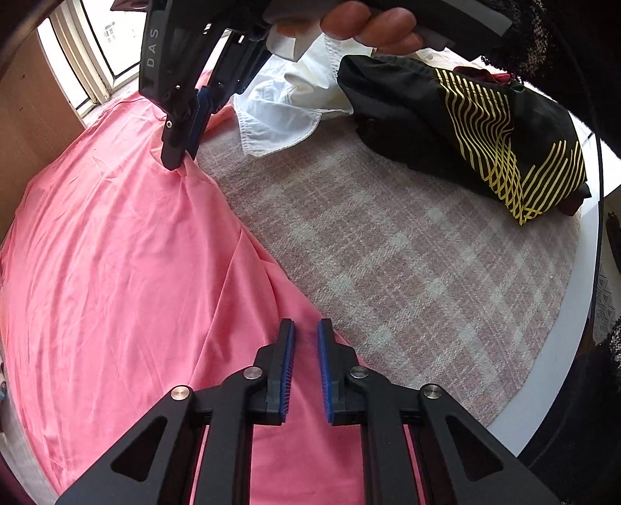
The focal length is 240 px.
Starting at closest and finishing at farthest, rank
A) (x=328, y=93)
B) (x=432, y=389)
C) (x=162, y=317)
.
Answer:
(x=432, y=389), (x=162, y=317), (x=328, y=93)

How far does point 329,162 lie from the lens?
17.6cm

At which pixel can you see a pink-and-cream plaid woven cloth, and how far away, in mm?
(408, 253), 150 mm

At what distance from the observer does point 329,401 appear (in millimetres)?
67

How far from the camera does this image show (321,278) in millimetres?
145

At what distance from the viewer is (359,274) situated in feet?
0.478

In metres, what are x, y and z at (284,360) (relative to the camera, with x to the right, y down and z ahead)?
(-0.009, 0.038, 0.086)

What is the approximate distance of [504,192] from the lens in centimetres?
14.6

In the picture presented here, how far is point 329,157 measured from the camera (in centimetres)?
17.7

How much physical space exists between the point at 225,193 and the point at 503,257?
0.753ft

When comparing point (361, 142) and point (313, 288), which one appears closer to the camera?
point (313, 288)

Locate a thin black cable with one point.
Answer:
(601, 194)

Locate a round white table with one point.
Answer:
(562, 368)

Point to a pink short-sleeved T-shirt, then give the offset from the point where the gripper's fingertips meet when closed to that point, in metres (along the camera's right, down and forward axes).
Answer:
(116, 272), offset (-0.151, -0.027, 0.013)

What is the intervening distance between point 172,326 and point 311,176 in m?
0.144

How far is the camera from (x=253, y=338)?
12.1cm

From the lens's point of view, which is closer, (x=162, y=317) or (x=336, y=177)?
(x=162, y=317)

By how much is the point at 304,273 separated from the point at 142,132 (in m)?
0.255

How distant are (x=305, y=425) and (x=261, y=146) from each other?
0.185m

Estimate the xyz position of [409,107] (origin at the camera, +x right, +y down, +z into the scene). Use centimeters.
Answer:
(8.1, -12.2, 14.7)

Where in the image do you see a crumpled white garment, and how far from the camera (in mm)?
(280, 116), 166 mm

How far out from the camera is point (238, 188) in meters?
0.168
